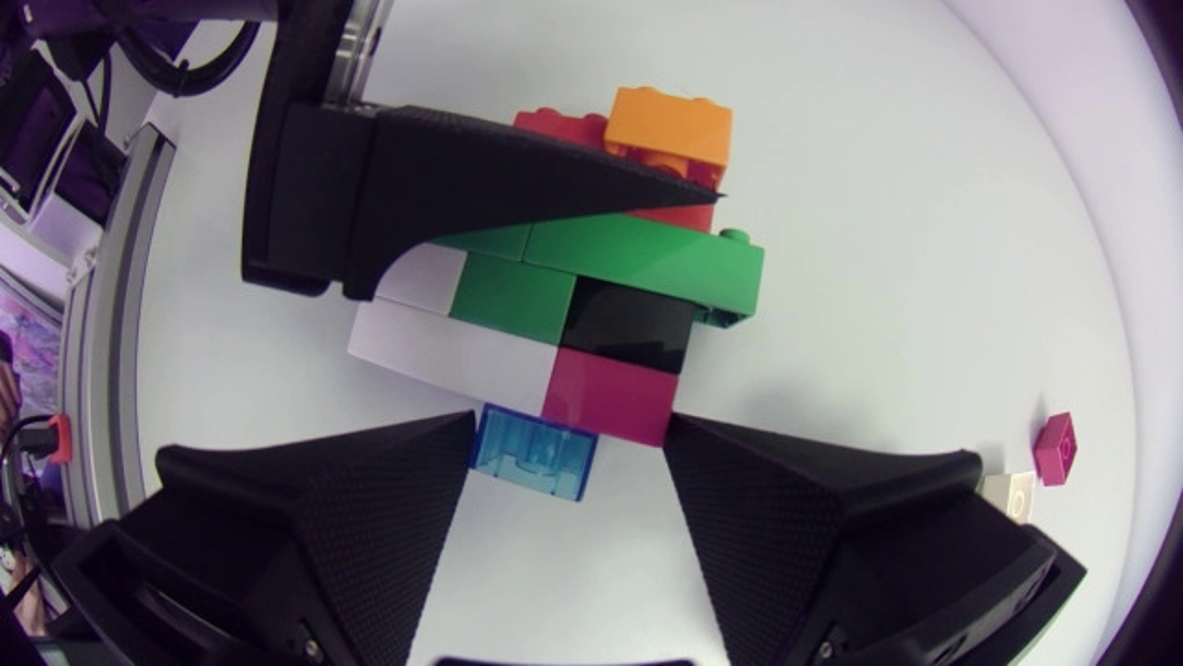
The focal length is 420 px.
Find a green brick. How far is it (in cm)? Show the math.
Location: (511, 293)
Edge pixels: (459, 283), (565, 310)
Apparent size = √((565 − 459)² + (310 − 283)²) = 109 px
True size ≈ 3.2 cm
Depth = focal length × true size / apparent size = 420 × 3.2 / 109 = 12.3 cm
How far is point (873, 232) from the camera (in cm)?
15.9
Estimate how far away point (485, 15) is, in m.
0.21
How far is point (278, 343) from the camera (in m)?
0.15
